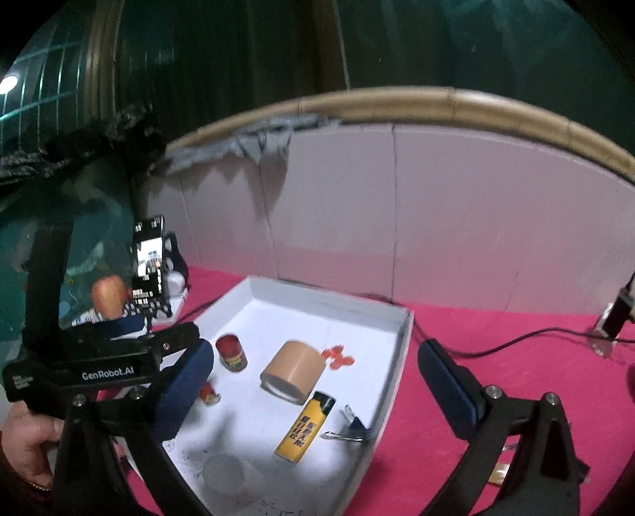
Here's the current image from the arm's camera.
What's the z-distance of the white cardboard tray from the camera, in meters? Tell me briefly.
0.206 m or so.
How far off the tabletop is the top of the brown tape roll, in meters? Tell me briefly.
Its top is 0.048 m up.
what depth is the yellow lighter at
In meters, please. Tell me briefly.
The yellow lighter sits about 0.172 m away.
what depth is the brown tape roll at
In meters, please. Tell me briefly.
0.210 m.
